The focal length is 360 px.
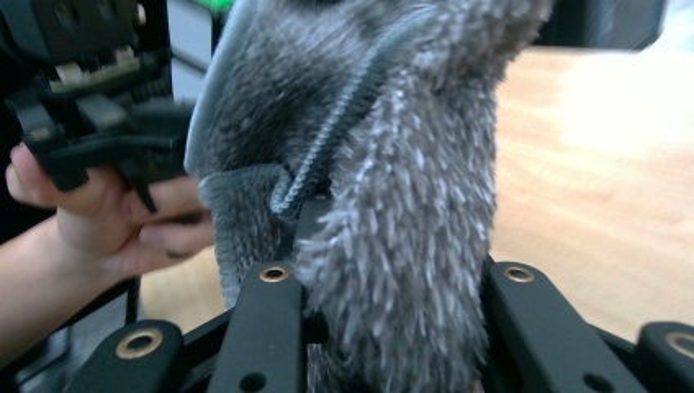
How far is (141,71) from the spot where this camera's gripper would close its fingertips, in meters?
0.137

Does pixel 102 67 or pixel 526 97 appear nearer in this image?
pixel 102 67

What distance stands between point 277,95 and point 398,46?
0.100ft

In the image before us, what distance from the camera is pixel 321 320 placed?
0.222 ft

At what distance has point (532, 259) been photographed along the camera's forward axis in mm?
249

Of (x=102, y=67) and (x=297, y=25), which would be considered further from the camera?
(x=102, y=67)

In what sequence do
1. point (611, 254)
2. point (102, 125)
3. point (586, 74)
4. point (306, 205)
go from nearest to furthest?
point (306, 205)
point (102, 125)
point (611, 254)
point (586, 74)

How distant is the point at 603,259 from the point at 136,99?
0.290 m

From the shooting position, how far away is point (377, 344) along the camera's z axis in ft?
0.210

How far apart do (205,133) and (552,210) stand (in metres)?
0.275

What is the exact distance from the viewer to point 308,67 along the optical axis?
8.9cm

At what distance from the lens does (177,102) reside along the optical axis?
0.110 m

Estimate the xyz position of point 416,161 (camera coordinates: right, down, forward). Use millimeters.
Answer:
(14, -7, 71)

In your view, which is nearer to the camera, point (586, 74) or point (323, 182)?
point (323, 182)

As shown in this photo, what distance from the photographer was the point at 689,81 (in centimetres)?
34.7

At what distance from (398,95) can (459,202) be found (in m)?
0.025

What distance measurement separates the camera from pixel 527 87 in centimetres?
43.6

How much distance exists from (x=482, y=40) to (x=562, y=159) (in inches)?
11.59

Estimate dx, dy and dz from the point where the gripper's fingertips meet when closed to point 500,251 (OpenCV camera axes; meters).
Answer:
(0.106, 0.035, 0.151)

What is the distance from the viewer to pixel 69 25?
0.149 m

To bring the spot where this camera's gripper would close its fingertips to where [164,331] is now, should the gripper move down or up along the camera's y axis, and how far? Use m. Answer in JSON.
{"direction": "down", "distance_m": 0.017}

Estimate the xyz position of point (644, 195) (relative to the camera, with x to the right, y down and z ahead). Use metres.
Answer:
(0.221, 0.000, 0.262)

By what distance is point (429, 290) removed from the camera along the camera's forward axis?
65 mm

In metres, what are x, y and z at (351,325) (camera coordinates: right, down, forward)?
(0.001, 0.023, 0.065)

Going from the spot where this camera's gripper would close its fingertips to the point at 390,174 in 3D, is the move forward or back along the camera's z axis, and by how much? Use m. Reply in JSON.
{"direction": "back", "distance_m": 0.043}

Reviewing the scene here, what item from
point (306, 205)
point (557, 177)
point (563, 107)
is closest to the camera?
point (306, 205)

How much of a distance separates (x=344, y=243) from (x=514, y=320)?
32 mm
